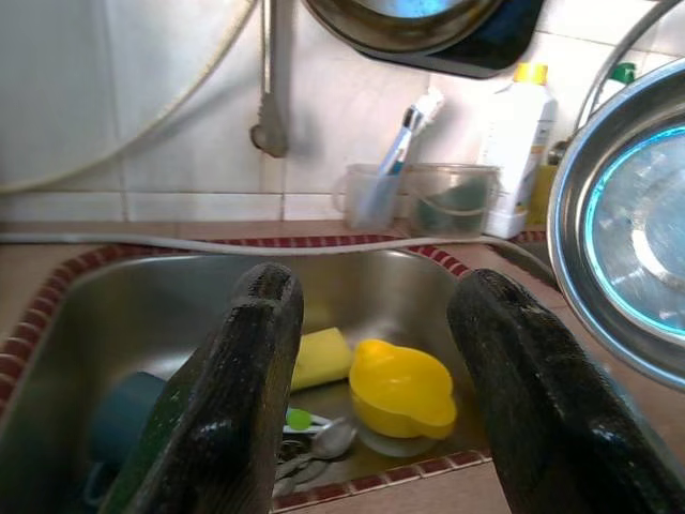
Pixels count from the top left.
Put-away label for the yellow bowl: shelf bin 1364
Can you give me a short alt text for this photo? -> Two dark gripper fingers reach over a metal sink holding a yellow bowl, a mug and some cutlery.
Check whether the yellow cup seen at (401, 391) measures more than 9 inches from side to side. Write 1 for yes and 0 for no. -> 0
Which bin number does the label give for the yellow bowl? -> The label says the yellow bowl goes in shelf bin 1364.
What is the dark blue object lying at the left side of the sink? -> A mug
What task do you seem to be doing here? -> Clearing or washing dishes
